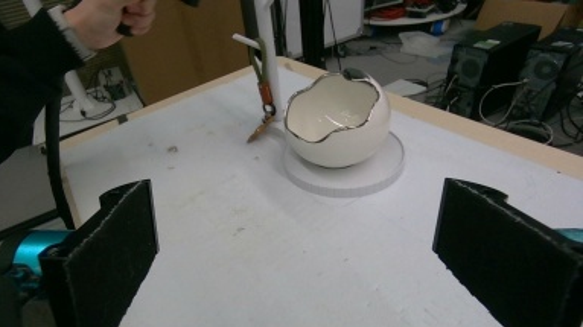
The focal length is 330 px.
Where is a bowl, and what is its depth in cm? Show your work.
Position in the image: (337, 114)
Opposite edges: (285, 117), (388, 117)
Span in the image = 388 - 285 = 103 px
True span ≈ 13.1 cm
Distance from the camera = focal length * true span / span in the image = 330 * 13.1 / 103 = 42.0 cm
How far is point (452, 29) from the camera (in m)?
2.706
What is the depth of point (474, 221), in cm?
7.6
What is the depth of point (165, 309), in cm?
32.8
